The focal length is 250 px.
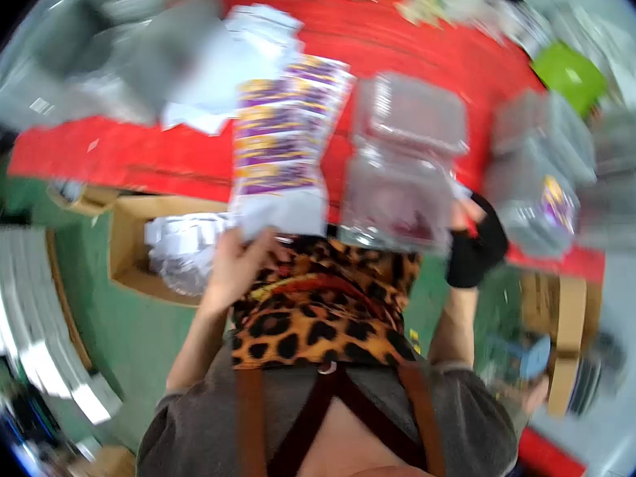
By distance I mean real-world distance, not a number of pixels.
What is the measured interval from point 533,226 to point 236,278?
0.487 meters

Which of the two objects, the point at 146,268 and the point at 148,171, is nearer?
the point at 148,171

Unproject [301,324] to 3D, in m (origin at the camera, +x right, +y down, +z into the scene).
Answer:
(-0.020, 0.101, 0.282)

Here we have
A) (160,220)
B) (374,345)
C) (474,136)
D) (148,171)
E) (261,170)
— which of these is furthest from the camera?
(160,220)

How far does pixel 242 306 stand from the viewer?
51.4cm

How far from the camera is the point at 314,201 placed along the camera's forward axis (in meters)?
0.316

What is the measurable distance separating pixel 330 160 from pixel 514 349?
225.8 cm

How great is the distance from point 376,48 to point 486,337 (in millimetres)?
2035

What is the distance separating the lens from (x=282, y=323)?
289 mm

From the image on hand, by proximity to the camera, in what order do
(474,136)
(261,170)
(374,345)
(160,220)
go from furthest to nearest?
1. (160,220)
2. (474,136)
3. (261,170)
4. (374,345)

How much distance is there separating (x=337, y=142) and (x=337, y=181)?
2.97 inches

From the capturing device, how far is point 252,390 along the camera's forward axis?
190mm

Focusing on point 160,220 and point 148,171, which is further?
point 160,220

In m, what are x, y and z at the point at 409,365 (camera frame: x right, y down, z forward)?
(0.097, 0.137, 0.230)

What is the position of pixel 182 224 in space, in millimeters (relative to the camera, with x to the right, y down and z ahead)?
(-716, -72, 1183)

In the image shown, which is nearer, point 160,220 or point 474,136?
point 474,136

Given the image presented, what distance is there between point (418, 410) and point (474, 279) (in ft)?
0.614

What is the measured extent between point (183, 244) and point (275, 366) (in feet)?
4.005

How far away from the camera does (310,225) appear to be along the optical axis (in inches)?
13.03

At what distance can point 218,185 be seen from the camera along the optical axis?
1.334 ft

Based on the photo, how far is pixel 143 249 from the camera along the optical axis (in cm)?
119.3

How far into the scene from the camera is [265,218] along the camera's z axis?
31.4 cm

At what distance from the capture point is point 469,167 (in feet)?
1.469
